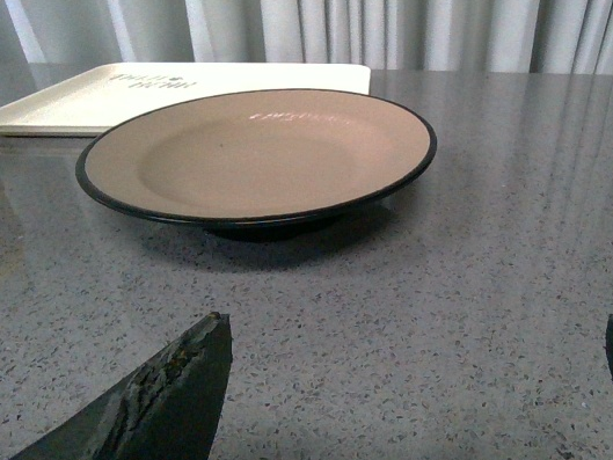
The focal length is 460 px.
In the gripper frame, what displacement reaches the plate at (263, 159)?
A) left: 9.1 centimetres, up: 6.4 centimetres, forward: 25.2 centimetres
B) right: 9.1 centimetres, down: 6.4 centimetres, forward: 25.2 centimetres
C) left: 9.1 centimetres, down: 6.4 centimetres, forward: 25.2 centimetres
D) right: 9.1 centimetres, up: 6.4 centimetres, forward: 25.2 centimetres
C) left: 9.1 centimetres, down: 6.4 centimetres, forward: 25.2 centimetres
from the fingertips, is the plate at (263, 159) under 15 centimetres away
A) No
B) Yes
A) No
